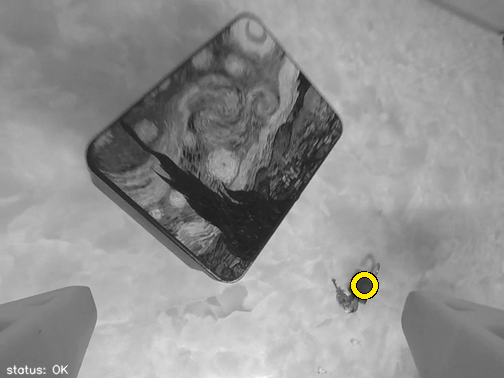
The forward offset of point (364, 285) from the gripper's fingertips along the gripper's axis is 19.5 cm.
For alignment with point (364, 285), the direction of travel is right.
